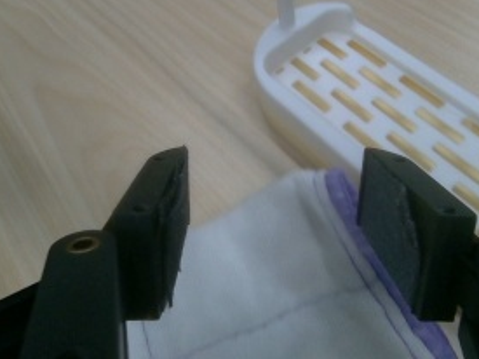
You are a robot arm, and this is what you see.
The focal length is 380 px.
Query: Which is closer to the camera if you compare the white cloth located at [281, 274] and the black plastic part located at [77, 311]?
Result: the black plastic part
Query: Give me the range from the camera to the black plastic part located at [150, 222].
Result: approximately 3.3 inches
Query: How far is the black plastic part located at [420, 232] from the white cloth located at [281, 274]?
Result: approximately 2.6 inches
